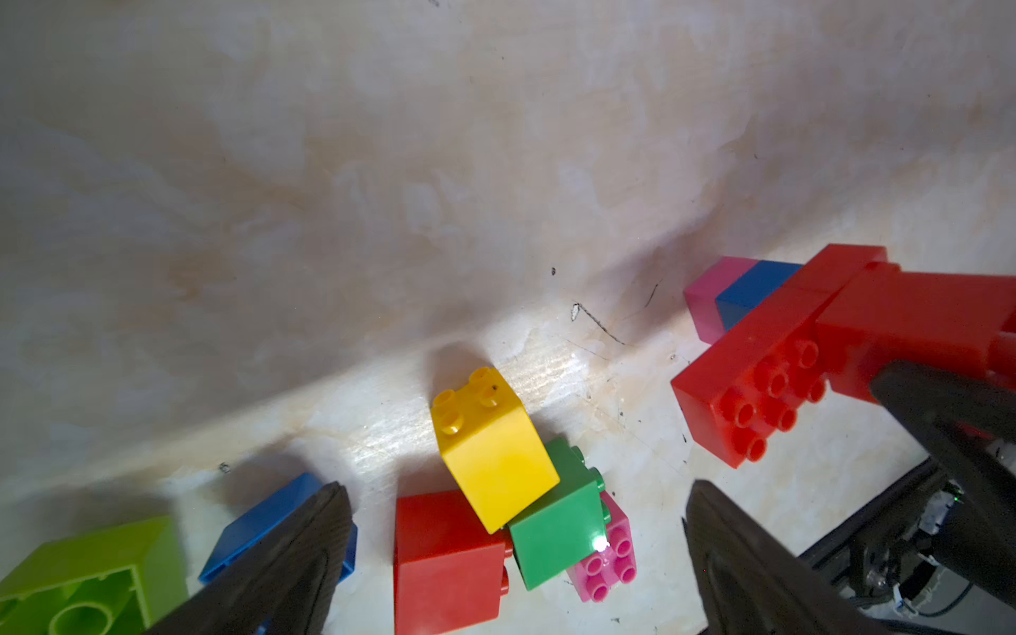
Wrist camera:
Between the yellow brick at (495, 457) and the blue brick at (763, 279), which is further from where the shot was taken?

The blue brick.

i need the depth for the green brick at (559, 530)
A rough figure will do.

14cm.

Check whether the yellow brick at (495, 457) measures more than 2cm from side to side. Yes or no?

Yes.

